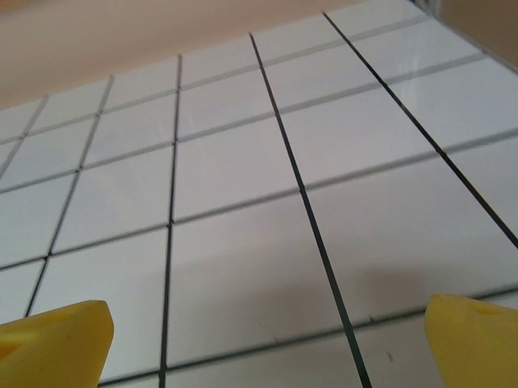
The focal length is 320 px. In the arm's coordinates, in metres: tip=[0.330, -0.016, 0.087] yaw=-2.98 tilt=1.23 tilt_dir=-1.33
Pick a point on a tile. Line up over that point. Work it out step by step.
Tile: at (241, 162)
Spot straight below the gripper: (302, 384)
Error right in the image: about -0.034 m
Error up in the image: about 0.164 m
Image right, in the arm's axes = (cos(yaw), sin(yaw)) = (cos(-2.98), sin(-2.98)) = (-0.987, -0.161)
Image up, in the arm's axes = (-sin(yaw), cos(yaw)) = (0.161, -0.987)
Move = error right * image right + error up * image up = -0.034 * (-0.987, -0.161) + 0.164 * (0.161, -0.987) = (0.060, -0.156) m
New position = tip + move = (0.330, -0.016) + (0.060, -0.156) = (0.390, -0.172) m
Length of the move = sqrt(0.060^2 + (-0.156)^2) = 0.167 m
Already lined up (within 0.02 m)? 0.167 >= 0.02, so no
